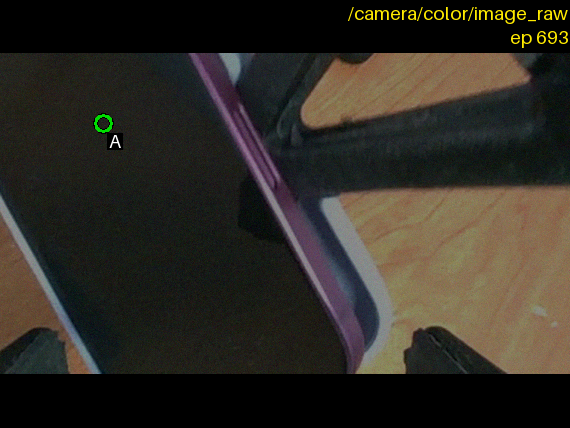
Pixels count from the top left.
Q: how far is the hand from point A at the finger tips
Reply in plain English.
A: 2.2 in, roughly.
